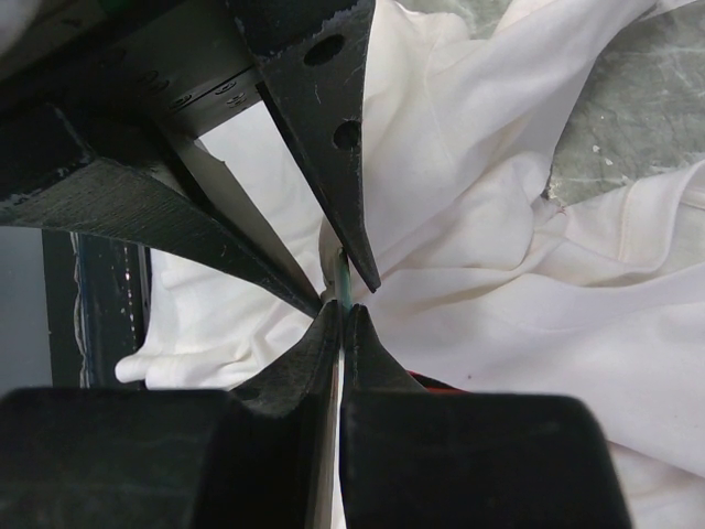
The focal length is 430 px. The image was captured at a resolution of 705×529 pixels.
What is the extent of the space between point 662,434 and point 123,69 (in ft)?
0.839

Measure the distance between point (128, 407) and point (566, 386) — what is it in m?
0.235

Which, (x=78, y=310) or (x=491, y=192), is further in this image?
(x=78, y=310)

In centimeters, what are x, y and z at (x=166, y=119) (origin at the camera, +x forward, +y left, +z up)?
(10.9, 4.9, 3.6)

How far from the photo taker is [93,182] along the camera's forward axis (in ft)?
0.235

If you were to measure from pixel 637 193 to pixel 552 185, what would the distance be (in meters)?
0.048

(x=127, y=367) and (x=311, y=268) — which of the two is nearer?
(x=311, y=268)

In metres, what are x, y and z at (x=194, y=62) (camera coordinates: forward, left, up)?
(0.085, 0.033, 0.040)

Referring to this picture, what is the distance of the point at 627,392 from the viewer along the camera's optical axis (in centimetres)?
21.7

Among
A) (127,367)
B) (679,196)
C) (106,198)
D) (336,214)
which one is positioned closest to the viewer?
(106,198)

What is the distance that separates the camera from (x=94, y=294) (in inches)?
16.37

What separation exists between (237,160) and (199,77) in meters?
0.277

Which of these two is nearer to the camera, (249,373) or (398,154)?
(398,154)

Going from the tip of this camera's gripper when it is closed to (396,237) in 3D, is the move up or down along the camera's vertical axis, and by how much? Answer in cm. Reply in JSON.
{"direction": "up", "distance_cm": 3.0}

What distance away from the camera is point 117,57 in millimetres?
67

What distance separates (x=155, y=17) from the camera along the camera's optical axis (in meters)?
0.062

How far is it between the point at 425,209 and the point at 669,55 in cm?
18.6

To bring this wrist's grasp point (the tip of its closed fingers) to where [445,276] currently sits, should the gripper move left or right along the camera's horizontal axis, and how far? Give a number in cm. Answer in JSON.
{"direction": "right", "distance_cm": 4.6}

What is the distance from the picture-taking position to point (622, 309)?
0.714 ft

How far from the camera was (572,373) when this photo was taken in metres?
0.227

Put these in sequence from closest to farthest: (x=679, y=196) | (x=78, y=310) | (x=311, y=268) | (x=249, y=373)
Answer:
(x=679, y=196), (x=311, y=268), (x=249, y=373), (x=78, y=310)

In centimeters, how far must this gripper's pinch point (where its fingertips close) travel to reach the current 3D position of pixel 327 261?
2.7

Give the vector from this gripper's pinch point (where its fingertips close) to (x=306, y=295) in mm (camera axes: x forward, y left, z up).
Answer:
(2, 14, 7)

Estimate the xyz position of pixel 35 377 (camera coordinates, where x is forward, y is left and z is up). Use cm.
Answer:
(44.0, 33.4, -11.8)

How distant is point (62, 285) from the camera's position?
0.433m

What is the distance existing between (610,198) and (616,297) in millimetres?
64

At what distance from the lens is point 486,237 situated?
20.8 centimetres
